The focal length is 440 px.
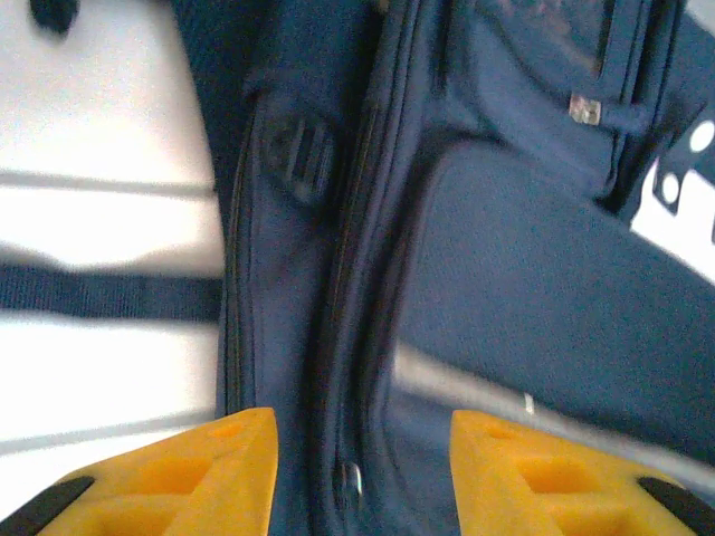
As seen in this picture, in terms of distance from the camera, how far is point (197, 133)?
7.79 inches

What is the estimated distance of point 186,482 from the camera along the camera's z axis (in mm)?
73

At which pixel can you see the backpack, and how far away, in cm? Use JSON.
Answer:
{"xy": [536, 290], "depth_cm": 20.1}

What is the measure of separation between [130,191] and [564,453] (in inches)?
7.17

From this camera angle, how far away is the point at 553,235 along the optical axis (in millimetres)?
207

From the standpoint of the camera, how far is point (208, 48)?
0.196 metres

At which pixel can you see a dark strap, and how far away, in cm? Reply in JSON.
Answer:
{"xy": [112, 293], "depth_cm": 17.8}

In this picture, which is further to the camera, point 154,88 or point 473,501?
point 154,88

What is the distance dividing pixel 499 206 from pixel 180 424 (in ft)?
0.548

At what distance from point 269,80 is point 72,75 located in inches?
3.18

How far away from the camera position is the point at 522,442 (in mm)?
75

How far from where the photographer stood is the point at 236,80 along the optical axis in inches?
7.88

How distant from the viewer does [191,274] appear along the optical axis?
19.3cm

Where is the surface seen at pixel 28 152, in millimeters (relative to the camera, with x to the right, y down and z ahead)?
(-126, -46, 169)

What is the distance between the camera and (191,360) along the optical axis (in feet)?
0.628

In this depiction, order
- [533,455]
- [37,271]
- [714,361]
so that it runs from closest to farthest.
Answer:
[533,455], [37,271], [714,361]

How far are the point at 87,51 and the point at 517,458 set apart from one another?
0.212m

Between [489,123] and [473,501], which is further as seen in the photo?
[489,123]

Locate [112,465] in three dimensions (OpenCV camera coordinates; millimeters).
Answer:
(-37, 30, 67)
